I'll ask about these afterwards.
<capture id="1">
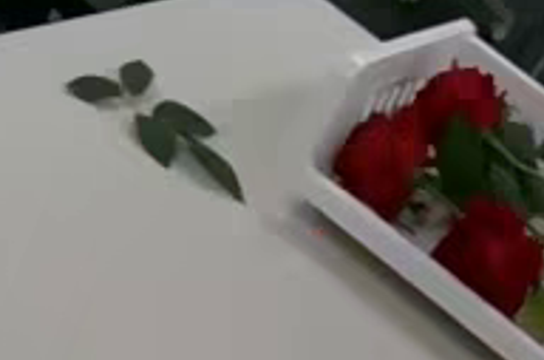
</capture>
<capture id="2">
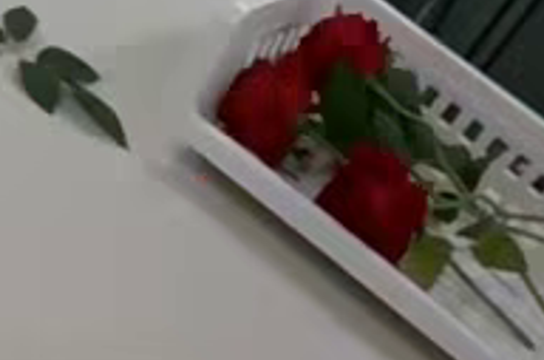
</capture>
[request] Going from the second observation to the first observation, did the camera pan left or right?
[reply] left
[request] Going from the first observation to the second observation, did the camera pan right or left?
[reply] right
